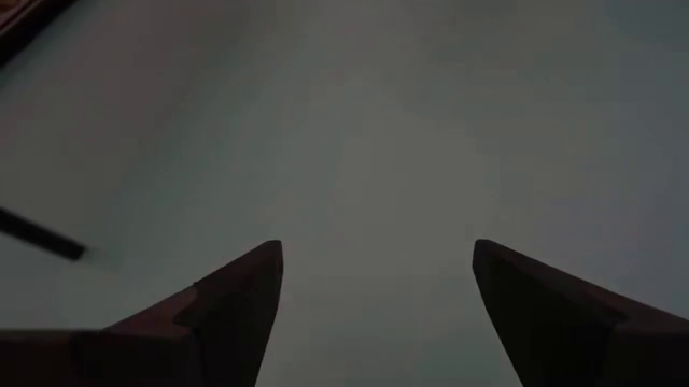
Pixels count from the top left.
**Question:** Between the surface at (215, 360) and the surface at (118, 23), what's closest to the camera?
**Answer:** the surface at (215, 360)

**Question:** Of the two, the surface at (417, 239) and the surface at (370, 88), which one is farther back?
**Answer:** the surface at (370, 88)

**Question:** Is the surface at (479, 368) out past 0.1 m from the camera? Yes or no?
**Answer:** yes

**Question:** From the camera, how far is the surface at (197, 62)?
**Answer:** 0.303 m

**Question:** How far does the camera sit from the surface at (553, 49)?
**Answer:** 0.277 m

**Question:** how far is it the surface at (118, 23) to the surface at (370, 88)
**Answer:** 0.263 m

**Question:** Measure the straight-line distance from the surface at (553, 49) to the surface at (197, 62).
**Answer:** 0.298 m

